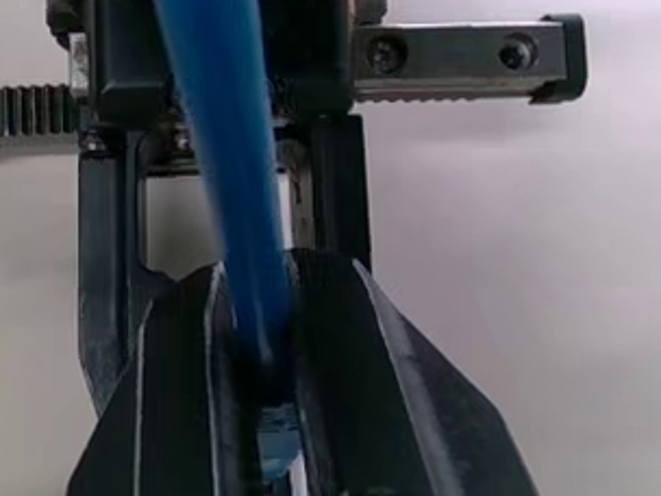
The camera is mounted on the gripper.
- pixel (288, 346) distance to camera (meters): 0.079
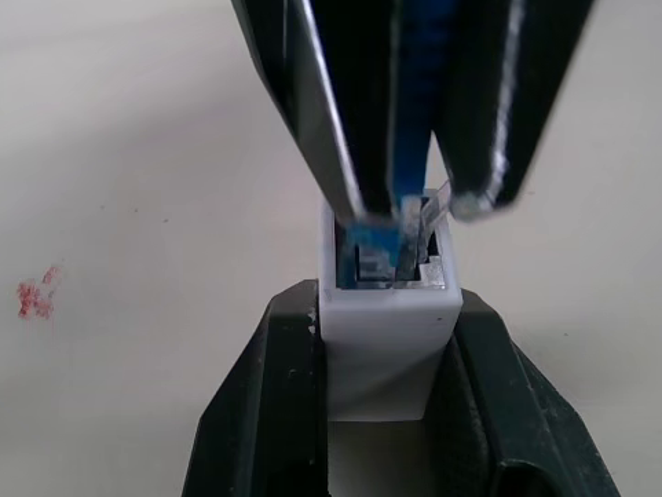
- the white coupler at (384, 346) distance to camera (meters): 0.074
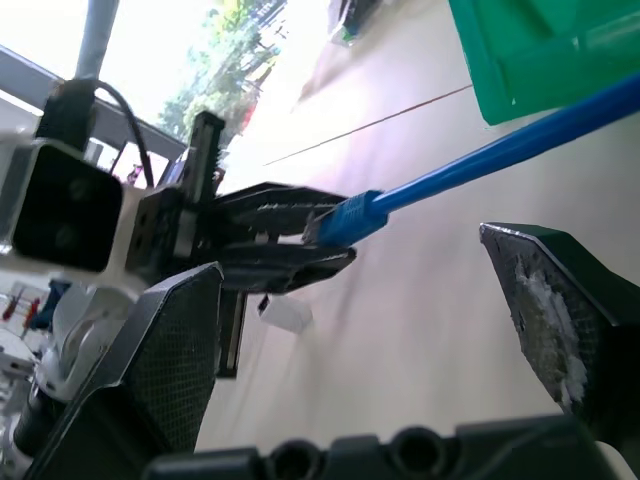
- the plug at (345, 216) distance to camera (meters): 0.131
